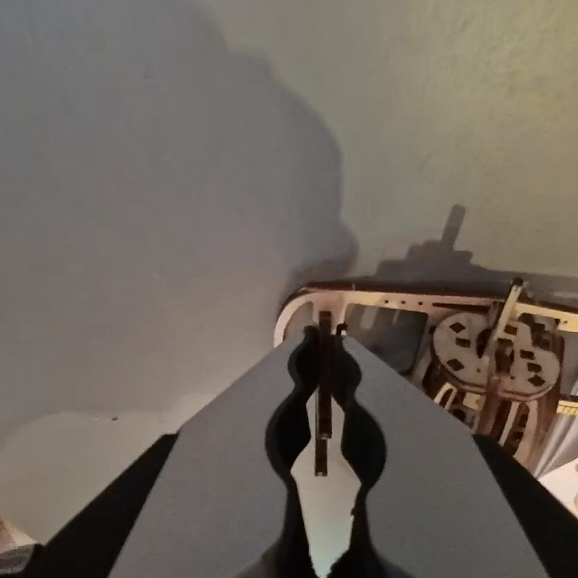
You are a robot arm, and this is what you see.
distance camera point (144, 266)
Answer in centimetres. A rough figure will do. 15 cm or so.
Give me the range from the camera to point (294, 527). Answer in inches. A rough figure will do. Maybe 3 in.
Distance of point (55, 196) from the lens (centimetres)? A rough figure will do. Looks like 14 cm.
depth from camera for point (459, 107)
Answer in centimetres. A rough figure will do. Estimated at 12 cm.
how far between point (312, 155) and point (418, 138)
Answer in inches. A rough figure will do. ~1 in
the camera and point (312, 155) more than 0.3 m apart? no
